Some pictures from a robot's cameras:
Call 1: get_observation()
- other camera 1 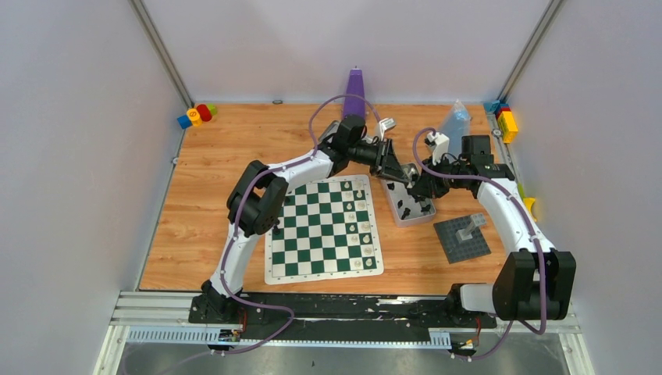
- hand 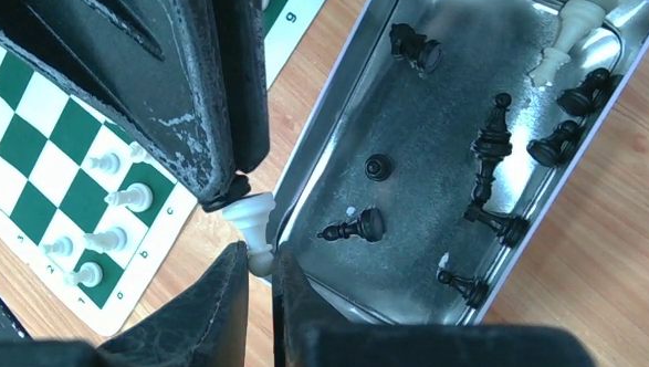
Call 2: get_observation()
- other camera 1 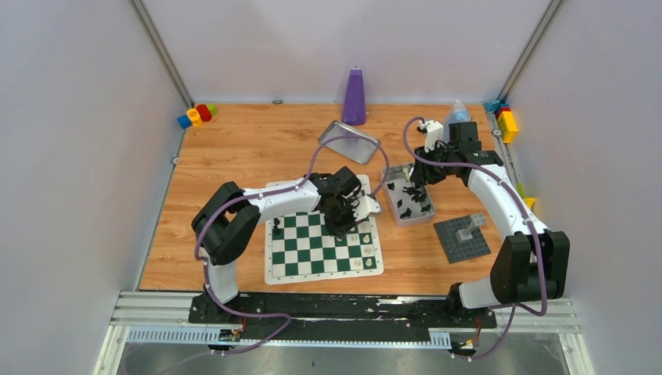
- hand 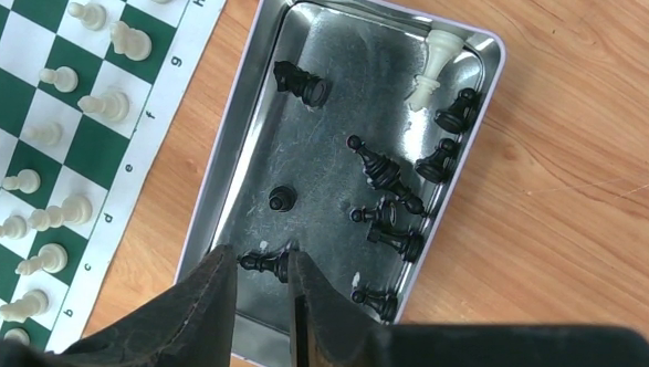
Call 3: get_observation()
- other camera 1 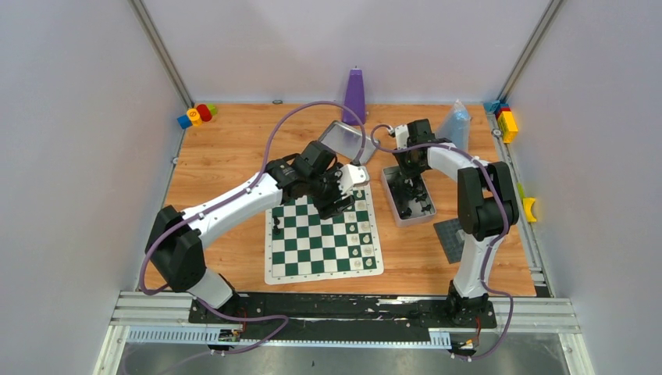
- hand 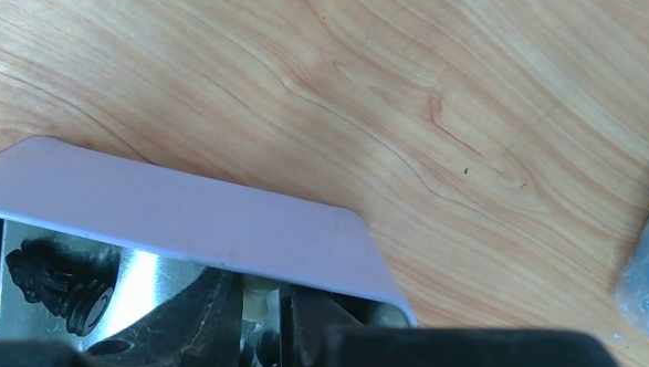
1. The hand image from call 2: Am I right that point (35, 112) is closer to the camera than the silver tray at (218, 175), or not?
No.
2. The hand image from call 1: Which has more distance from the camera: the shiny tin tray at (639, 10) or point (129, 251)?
point (129, 251)
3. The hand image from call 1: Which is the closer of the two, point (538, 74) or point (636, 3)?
point (636, 3)
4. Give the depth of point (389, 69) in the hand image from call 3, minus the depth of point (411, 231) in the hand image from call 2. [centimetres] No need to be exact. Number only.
-13
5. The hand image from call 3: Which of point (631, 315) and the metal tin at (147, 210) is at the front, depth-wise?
metal tin at (147, 210)
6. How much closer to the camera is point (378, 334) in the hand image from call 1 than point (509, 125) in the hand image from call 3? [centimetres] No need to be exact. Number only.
12
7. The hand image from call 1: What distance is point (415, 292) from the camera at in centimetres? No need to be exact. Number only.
27
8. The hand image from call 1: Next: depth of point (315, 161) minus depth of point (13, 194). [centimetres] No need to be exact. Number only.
-6
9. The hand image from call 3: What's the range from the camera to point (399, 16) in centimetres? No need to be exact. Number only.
14
